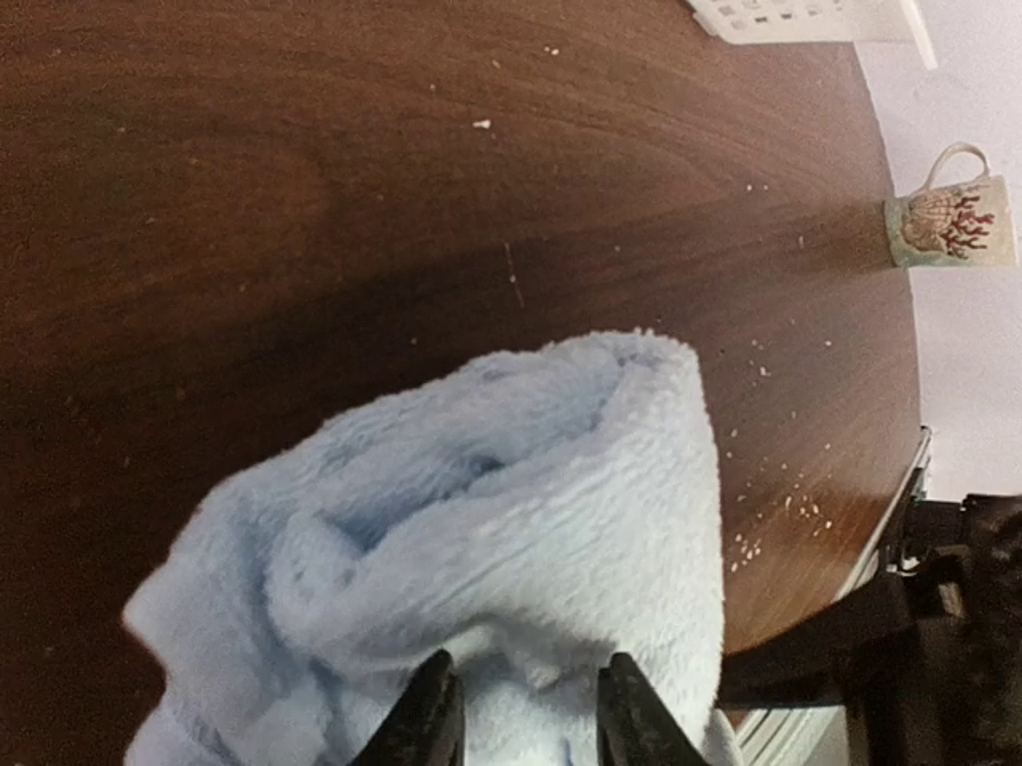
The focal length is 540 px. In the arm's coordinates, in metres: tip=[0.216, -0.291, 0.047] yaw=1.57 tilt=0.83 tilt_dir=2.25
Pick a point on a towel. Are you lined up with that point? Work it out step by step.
Towel: pixel (513, 514)
Going straight down, the gripper lands at: (530, 677)
Gap right in the picture ≈ -0.011 m
Gap up in the picture ≈ 0.034 m
Picture right, in the arm's axes = (cos(yaw), sin(yaw)) = (cos(1.57), sin(1.57)) = (0.001, 1.000)
Picture up, in the arm's axes = (-sin(yaw), cos(yaw)) = (-1.000, 0.001)
Move = gap right · picture right + gap up · picture up = -0.011 · (0.001, 1.000) + 0.034 · (-1.000, 0.001) = (-0.034, -0.011) m
New position = tip + move = (0.216, -0.291) + (-0.034, -0.011) = (0.182, -0.302) m
Distance to move = √((-0.034)² + (-0.011)²) = 0.036 m
Lined up (within 0.02 m)? 0.036 ≥ 0.02, so no
